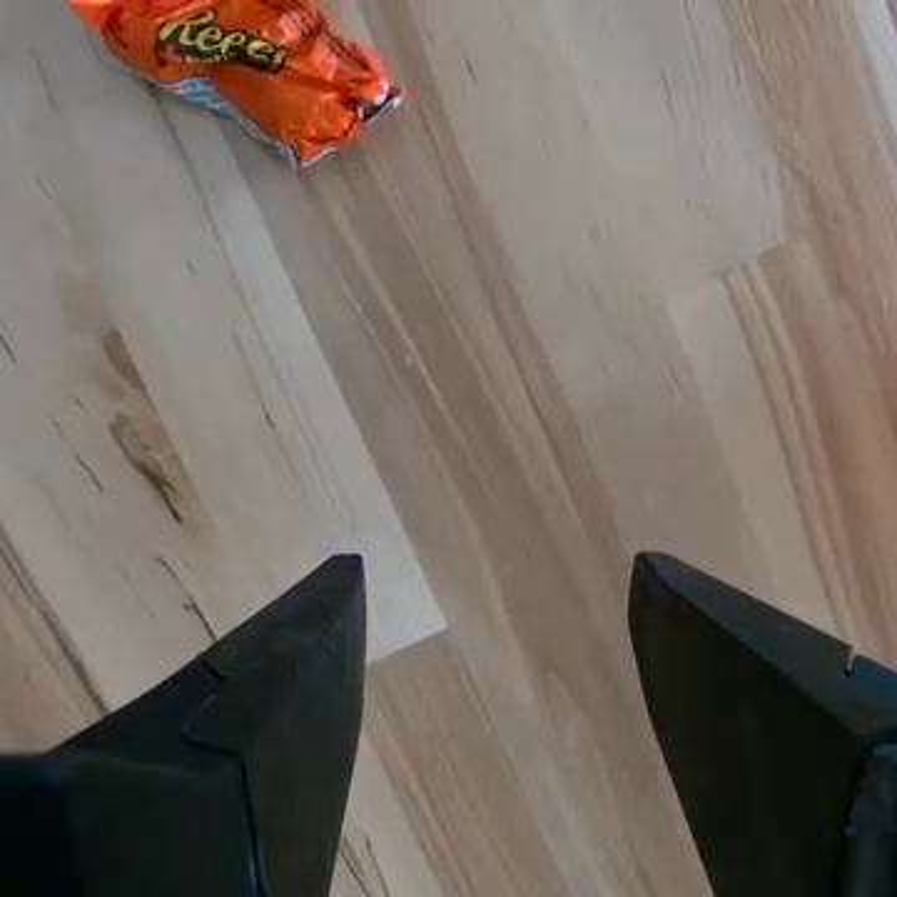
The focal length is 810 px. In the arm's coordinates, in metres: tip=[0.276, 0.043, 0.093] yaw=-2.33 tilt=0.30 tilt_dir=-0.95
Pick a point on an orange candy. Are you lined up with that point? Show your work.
Orange candy: at (250, 58)
Where the gripper would land: (452, 494)
Offset right in the image: about -0.048 m
Offset up in the image: about 0.101 m
Image right, in the arm's axes = (cos(yaw), sin(yaw)) = (cos(-2.33), sin(-2.33)) = (-0.688, -0.725)
Image up, in the arm's axes = (-sin(yaw), cos(yaw)) = (0.725, -0.688)
Move = offset right * image right + offset up * image up = -0.048 * (-0.688, -0.725) + 0.101 * (0.725, -0.688) = (0.106, -0.035) m
Target = tip + move = (0.276, 0.043) + (0.106, -0.035) = (0.382, 0.008) m
Distance to move = sqrt(0.106^2 + (-0.035)^2) = 0.112 m
Lined up (within 0.02 m)? 0.112 >= 0.02, so no
